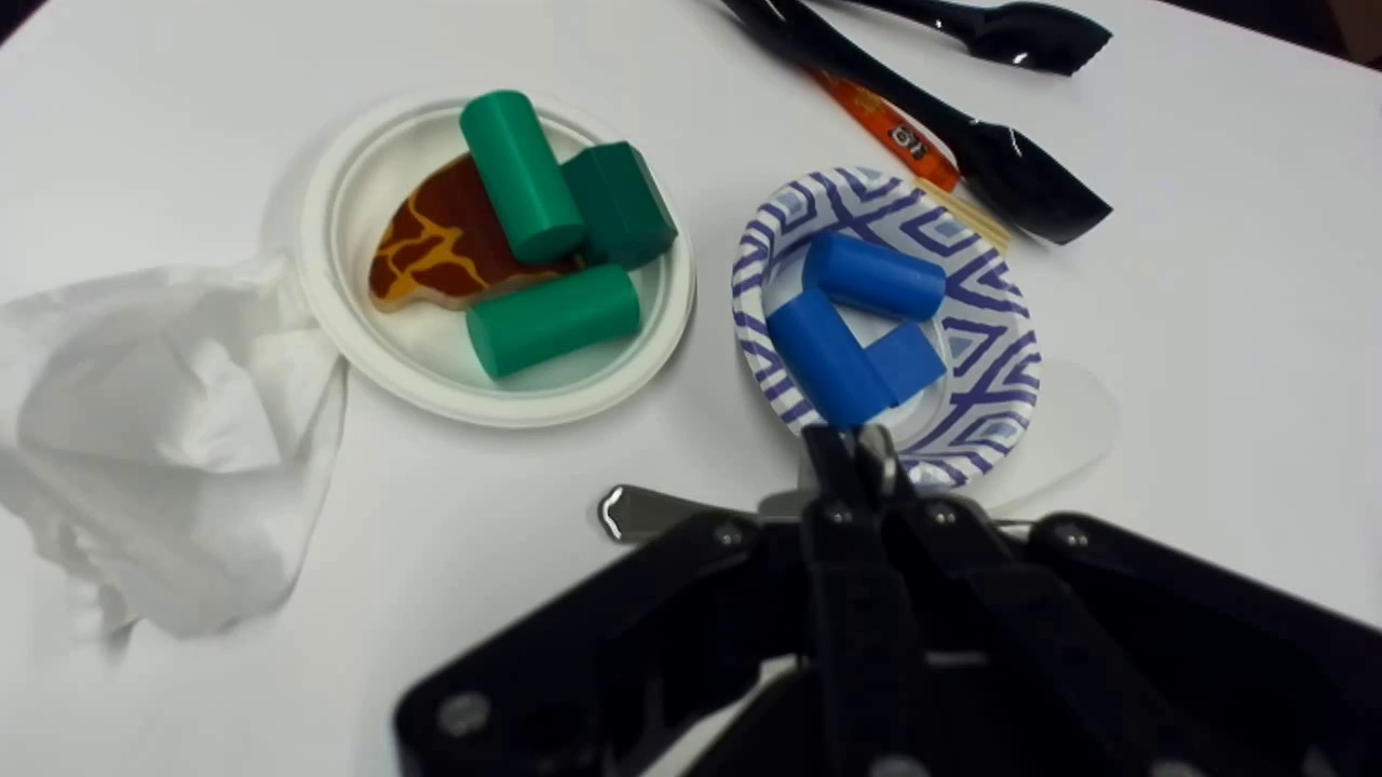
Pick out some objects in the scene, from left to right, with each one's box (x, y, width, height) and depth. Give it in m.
1. white crumpled napkin: [0, 255, 344, 381], 0.232 m
2. white paper plate: [297, 93, 398, 334], 0.291 m
3. green block: [460, 91, 126, 173], 0.289 m
4. green block: [466, 265, 174, 114], 0.286 m
5. green block: [561, 142, 117, 128], 0.302 m
6. black tongs: [723, 0, 389, 244], 0.427 m
7. patterned paper bowl: [731, 168, 310, 321], 0.344 m
8. orange packet: [808, 69, 152, 123], 0.429 m
9. black tongs: [850, 0, 262, 76], 0.483 m
10. blue cube block: [865, 322, 83, 85], 0.346 m

